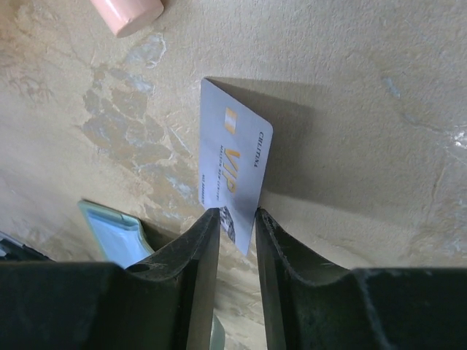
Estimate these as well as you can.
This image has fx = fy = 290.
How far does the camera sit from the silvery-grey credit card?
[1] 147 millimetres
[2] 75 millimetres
[1]

